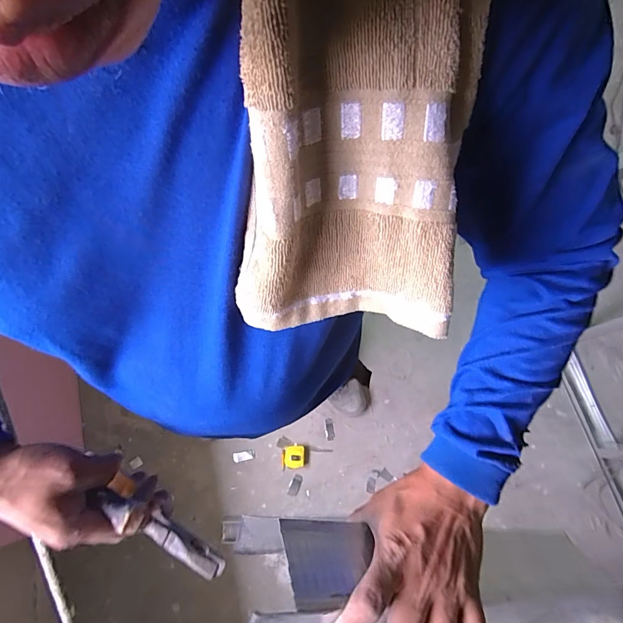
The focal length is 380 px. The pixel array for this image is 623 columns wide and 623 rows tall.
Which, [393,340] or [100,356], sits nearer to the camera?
[100,356]

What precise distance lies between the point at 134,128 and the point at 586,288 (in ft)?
1.114

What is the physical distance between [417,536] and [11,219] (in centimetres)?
34.3

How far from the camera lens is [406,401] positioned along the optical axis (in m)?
1.379

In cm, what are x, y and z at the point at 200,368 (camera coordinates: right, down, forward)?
(-8.4, 4.3, 28.7)

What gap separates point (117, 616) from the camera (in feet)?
3.686

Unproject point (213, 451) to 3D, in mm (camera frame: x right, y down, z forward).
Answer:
(-337, 480, 1300)

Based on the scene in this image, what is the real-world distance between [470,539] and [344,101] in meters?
0.337

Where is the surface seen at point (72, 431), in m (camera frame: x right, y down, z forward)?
(-0.766, 0.384, 1.214)

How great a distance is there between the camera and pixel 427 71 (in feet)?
0.527

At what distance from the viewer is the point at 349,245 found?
224 mm

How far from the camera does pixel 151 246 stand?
0.217 m

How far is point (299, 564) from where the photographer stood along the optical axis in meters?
0.290

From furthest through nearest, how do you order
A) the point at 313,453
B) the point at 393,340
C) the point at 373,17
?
1. the point at 393,340
2. the point at 313,453
3. the point at 373,17

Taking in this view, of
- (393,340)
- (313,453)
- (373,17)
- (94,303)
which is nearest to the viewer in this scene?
(373,17)

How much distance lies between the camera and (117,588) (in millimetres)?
1149

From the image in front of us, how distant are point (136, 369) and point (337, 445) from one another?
1140 millimetres

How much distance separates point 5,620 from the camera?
971 mm

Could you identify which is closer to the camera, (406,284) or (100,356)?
(406,284)

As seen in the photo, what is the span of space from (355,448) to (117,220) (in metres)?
1.269

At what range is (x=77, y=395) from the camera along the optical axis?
1.280 metres

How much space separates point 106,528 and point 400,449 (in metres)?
1.138
